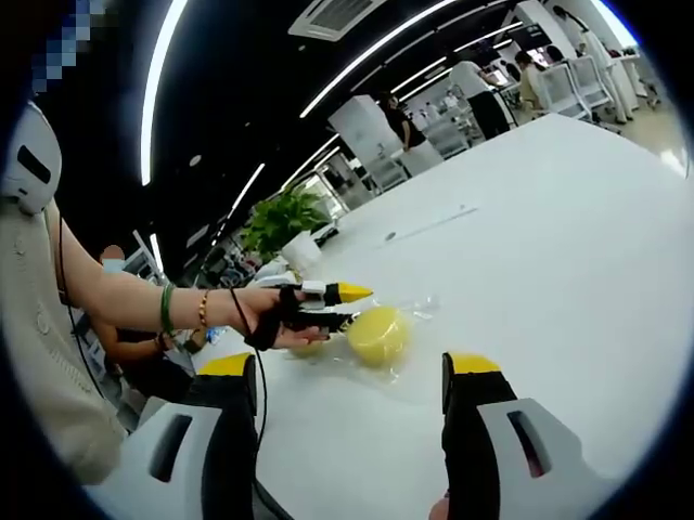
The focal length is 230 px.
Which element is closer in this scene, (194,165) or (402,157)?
(402,157)

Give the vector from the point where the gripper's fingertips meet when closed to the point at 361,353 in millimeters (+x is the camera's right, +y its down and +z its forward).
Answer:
(5, 68, 144)

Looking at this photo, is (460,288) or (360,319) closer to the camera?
(460,288)

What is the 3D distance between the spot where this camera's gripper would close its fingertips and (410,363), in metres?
0.140

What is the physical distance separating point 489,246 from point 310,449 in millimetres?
369

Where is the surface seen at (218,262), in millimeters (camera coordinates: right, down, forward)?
(-3425, 172, 5350)

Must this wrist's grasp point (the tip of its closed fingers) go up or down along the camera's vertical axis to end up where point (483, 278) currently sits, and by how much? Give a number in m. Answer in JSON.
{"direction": "up", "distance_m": 0.026}

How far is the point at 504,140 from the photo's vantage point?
62.7 centimetres

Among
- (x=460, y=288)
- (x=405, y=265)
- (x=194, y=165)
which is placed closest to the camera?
(x=460, y=288)

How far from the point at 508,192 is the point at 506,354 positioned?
1.158 feet

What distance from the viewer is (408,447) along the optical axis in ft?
0.475

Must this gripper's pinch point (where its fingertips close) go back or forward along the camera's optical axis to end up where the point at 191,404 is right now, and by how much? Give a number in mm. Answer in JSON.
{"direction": "back", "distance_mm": 72}

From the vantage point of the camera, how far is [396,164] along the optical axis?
3.322 metres

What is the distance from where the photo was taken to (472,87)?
1.687 metres

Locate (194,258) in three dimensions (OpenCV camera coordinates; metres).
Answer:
(-4.177, 0.060, 5.215)

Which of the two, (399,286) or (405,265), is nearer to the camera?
(399,286)

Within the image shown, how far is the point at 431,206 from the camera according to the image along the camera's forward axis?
59.1cm

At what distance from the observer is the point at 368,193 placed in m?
5.045

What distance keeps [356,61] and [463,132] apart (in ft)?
7.530

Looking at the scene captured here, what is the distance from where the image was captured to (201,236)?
4.929m

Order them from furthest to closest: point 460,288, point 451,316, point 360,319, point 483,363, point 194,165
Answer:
point 194,165 → point 360,319 → point 460,288 → point 451,316 → point 483,363

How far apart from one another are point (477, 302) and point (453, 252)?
0.432 feet

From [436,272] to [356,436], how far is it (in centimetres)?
26.3

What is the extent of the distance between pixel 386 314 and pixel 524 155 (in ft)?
1.857

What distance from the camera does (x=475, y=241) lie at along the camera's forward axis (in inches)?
13.16

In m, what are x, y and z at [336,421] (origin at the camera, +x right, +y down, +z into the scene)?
(-0.014, 0.196, 0.219)

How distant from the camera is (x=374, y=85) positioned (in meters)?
4.782
